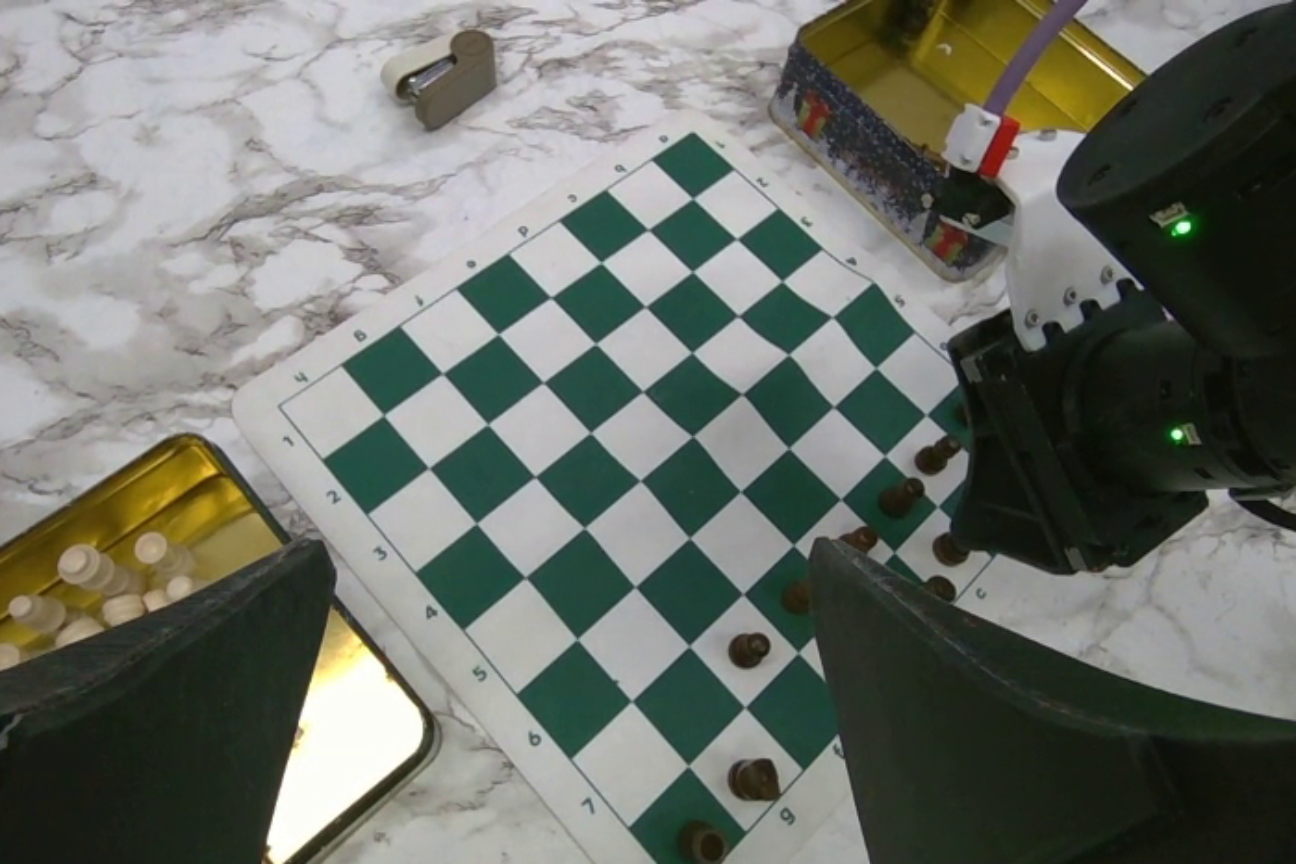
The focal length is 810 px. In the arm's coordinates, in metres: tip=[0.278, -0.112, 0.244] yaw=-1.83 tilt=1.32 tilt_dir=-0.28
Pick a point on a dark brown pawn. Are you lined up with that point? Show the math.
Dark brown pawn: pixel (753, 777)
Where the gripper would land if lowered straight down: (538, 719)
Error right in the image ≈ 0.087 m
Error up in the image ≈ -0.027 m
Image right, in the arm's axes = (cos(yaw), sin(yaw)) = (cos(-1.83), sin(-1.83)) = (-0.256, -0.967)
Image up, in the arm's axes = (-sin(yaw), cos(yaw)) = (0.967, -0.256)
Move = error right × image right + error up × image up = 0.087 × (-0.256, -0.967) + (-0.027) × (0.967, -0.256) = (-0.048, -0.077) m
Target = tip + move = (0.278, -0.112) + (-0.048, -0.077) = (0.230, -0.189) m
Length of the move = √((-0.048)² + (-0.077)²) = 0.091 m
Lined up (within 0.02 m)? 0.091 ≥ 0.02, so no
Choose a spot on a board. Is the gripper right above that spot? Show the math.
Board: pixel (573, 440)
Where the gripper would land if lowered straight down: (538, 719)
Error right in the image ≈ 0.014 m
Error up in the image ≈ 0.135 m
Image right, in the arm's axes = (cos(yaw), sin(yaw)) = (cos(-1.83), sin(-1.83)) = (-0.256, -0.967)
Image up, in the arm's axes = (-sin(yaw), cos(yaw)) = (0.967, -0.256)
Move = error right × image right + error up × image up = 0.014 × (-0.256, -0.967) + 0.135 × (0.967, -0.256) = (0.127, -0.048) m
Target = tip + move = (0.278, -0.112) + (0.127, -0.048) = (0.405, -0.160) m
Length of the move = √(0.127² + (-0.048)²) = 0.136 m
Lined up (within 0.02 m)? 0.136 ≥ 0.02, so no
